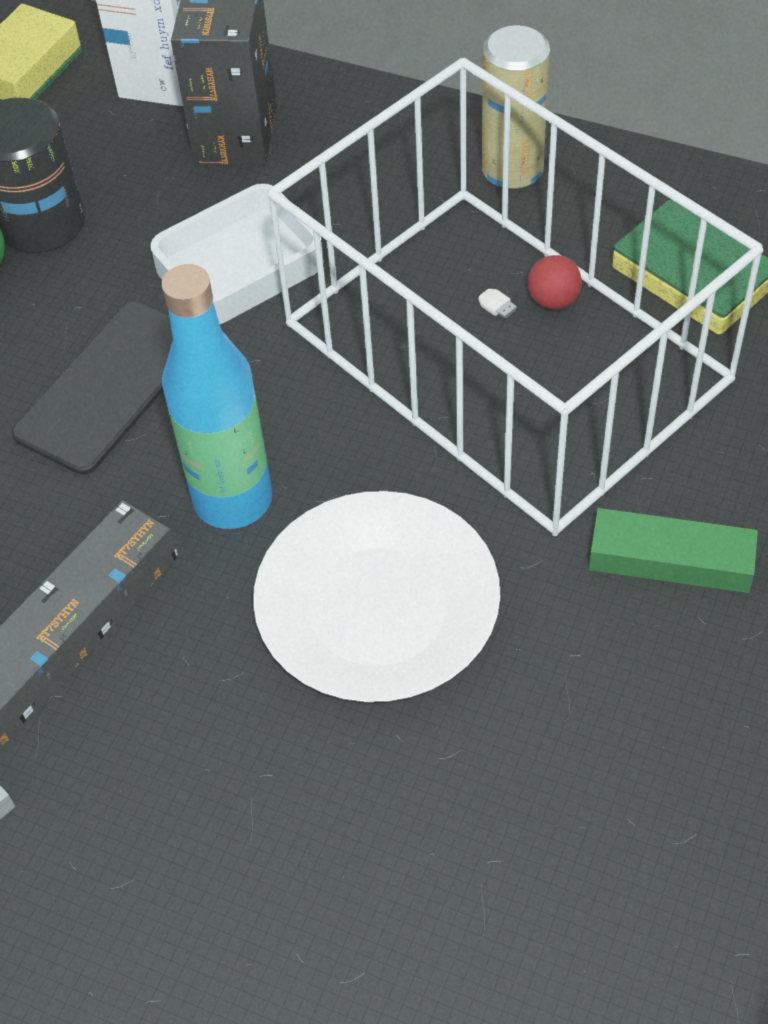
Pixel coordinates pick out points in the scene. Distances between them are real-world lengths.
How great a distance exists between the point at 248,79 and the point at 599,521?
1.588ft

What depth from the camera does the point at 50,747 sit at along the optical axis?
1050 mm

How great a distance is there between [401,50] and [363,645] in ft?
4.952

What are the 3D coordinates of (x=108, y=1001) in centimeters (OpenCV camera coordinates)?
(-16.8, 29.8, 95.0)

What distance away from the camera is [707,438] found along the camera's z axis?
3.845 ft

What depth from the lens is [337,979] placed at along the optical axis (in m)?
0.951

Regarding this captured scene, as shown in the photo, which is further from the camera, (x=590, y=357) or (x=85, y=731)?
(x=590, y=357)

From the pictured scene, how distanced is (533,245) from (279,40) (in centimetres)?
124.4

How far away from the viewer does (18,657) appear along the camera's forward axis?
1047 mm

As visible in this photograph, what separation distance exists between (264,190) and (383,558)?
0.371m

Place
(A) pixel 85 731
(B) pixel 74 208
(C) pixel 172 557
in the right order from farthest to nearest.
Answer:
1. (B) pixel 74 208
2. (C) pixel 172 557
3. (A) pixel 85 731

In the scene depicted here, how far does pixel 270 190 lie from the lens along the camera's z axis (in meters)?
1.135

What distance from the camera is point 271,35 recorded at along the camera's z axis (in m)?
2.397

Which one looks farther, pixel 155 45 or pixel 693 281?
pixel 155 45

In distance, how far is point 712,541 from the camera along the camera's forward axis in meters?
1.091

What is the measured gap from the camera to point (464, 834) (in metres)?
1.001

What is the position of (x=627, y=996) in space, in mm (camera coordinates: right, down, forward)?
(146, 291, 937)
